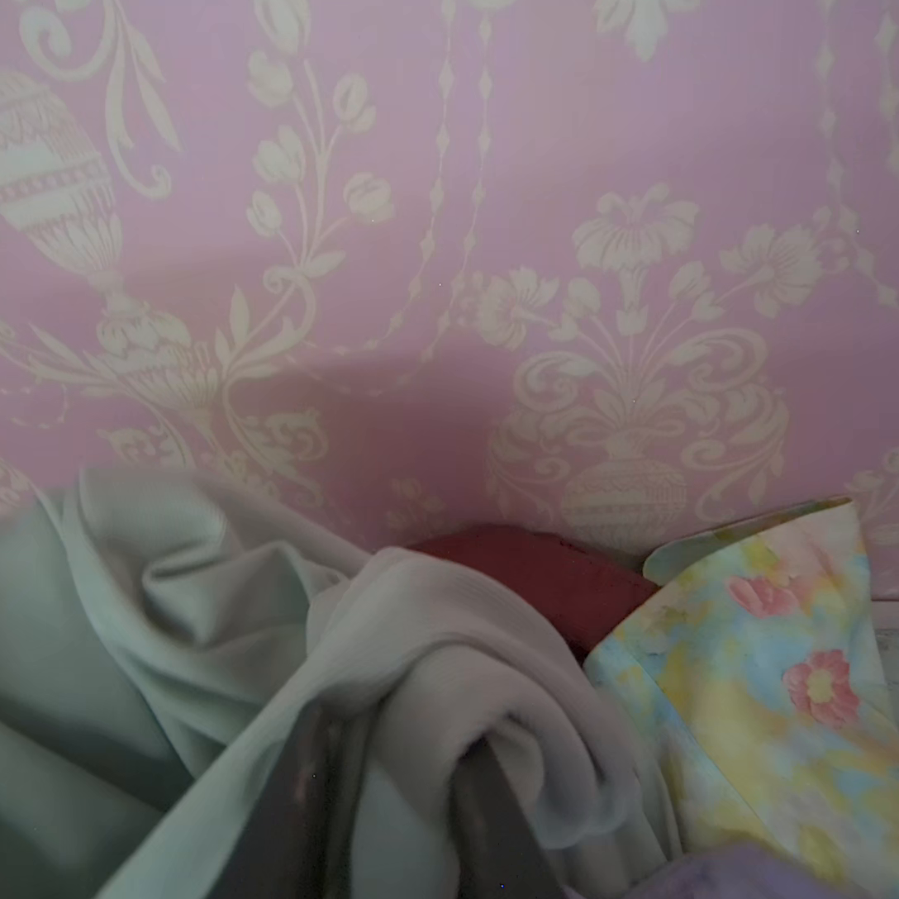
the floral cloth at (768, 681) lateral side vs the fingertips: Right.
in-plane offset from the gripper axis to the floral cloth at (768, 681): Right 22 cm, down 18 cm.
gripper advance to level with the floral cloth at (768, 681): 15 cm.
